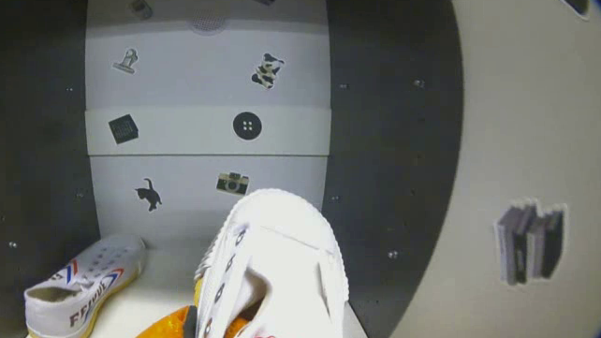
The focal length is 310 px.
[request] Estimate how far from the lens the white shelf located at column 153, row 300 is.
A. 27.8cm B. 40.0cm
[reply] A
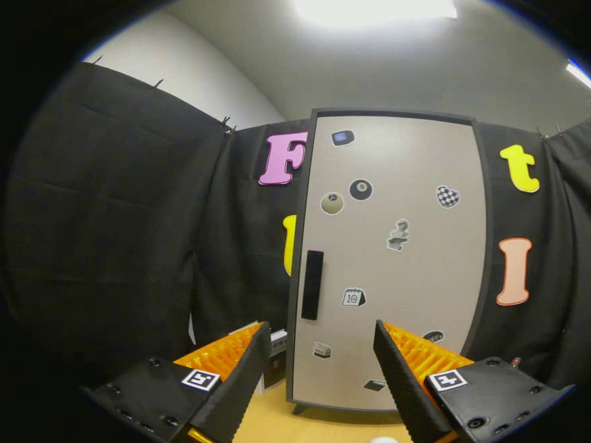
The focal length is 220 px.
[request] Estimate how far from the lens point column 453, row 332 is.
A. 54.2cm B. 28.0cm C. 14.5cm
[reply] B
